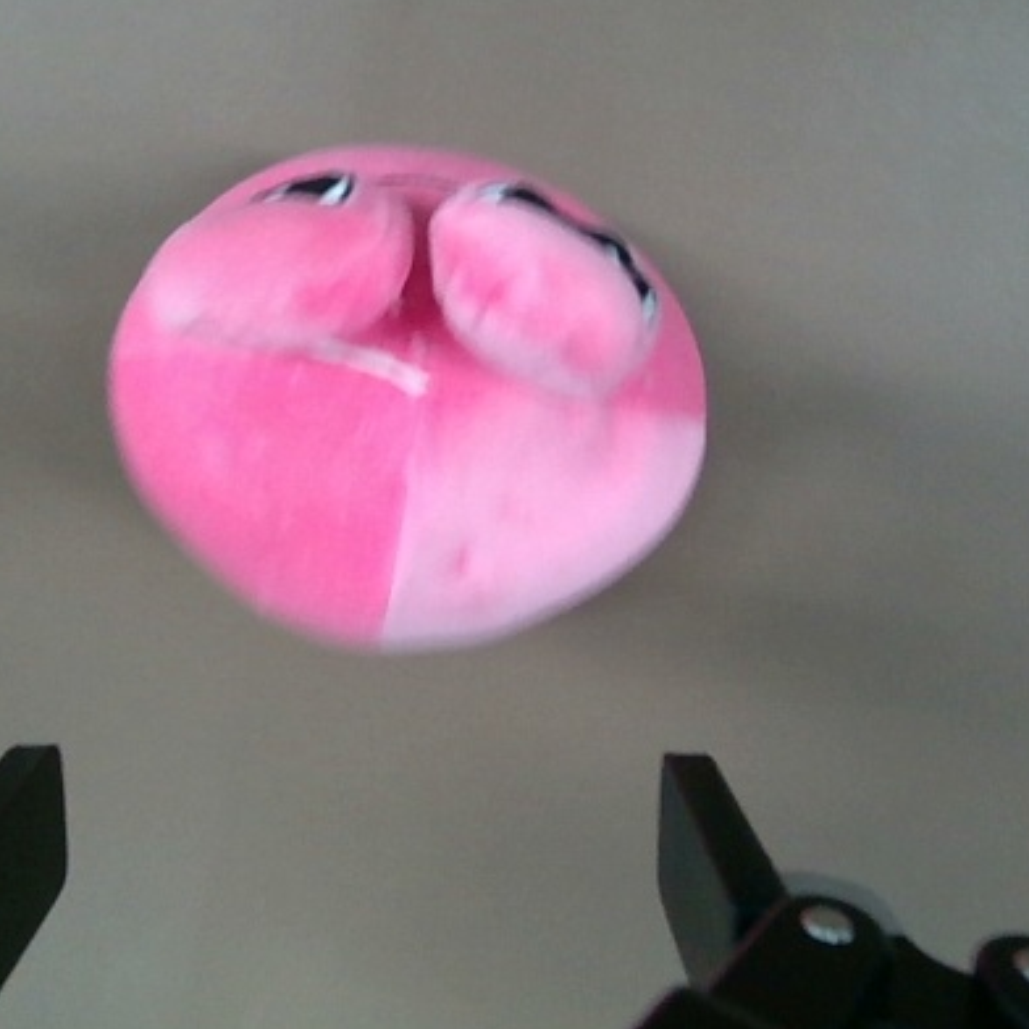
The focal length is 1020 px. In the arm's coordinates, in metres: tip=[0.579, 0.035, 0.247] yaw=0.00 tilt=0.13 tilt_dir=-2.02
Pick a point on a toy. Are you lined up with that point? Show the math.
Toy: at (410, 392)
Going straight down, the gripper lands at: (417, 541)
Gap right in the picture ≈ 0.000 m
Gap up in the picture ≈ 0.043 m
Picture right, in the arm's axes = (cos(yaw), sin(yaw)) = (cos(0.00), sin(0.00)) = (1.000, 0.000)
Picture up, in the arm's axes = (-sin(yaw), cos(yaw)) = (0.000, 1.000)
Move = gap right * picture right + gap up * picture up = 0.000 * (1.000, 0.000) + 0.043 * (0.000, 1.000) = (0.000, 0.043) m
New position = tip + move = (0.579, 0.035) + (0.000, 0.043) = (0.579, 0.078) m
Length of the move = sqrt(0.000^2 + 0.043^2) = 0.043 m
Lined up (within 0.02 m)? 0.043 >= 0.02, so no
